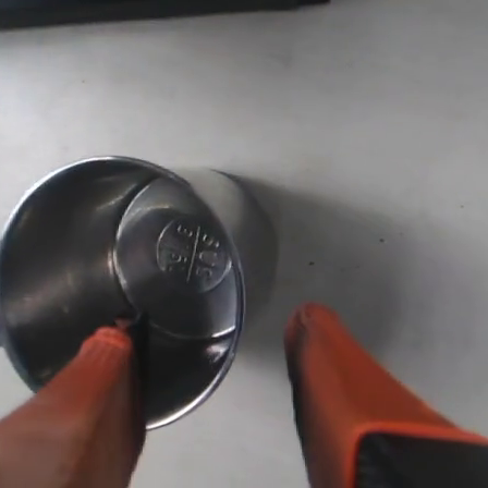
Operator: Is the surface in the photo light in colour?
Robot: Yes
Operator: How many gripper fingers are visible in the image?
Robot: Two
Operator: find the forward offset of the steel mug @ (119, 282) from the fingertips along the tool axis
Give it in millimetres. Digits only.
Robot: 98
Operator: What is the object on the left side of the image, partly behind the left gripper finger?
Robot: A metal cup
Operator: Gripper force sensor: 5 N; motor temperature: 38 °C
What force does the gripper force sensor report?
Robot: 5 N
